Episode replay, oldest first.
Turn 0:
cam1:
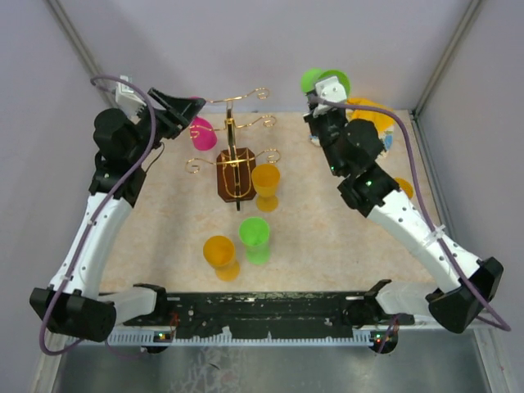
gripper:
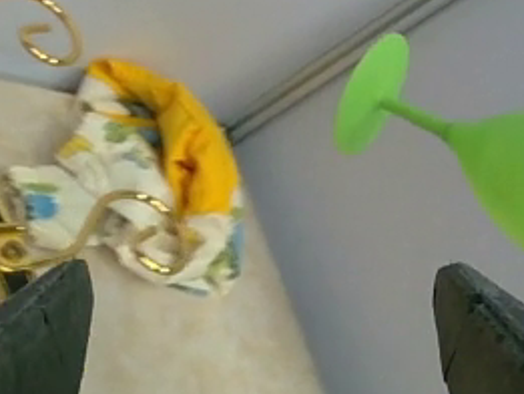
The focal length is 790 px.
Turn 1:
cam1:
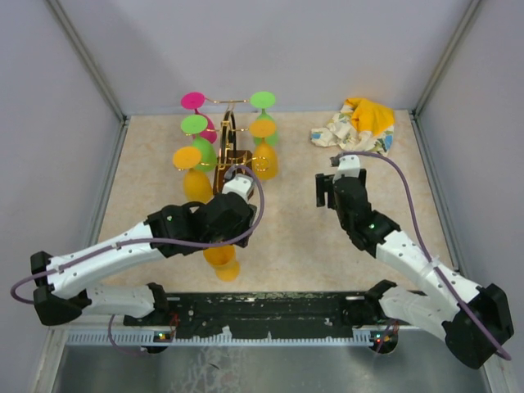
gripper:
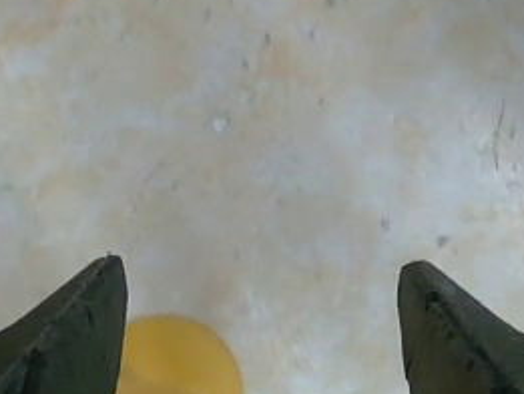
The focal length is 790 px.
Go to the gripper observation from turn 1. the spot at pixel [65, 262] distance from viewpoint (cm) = 36.1
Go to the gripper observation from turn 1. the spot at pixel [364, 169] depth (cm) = 36.7
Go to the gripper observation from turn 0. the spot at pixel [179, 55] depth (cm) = 88.4
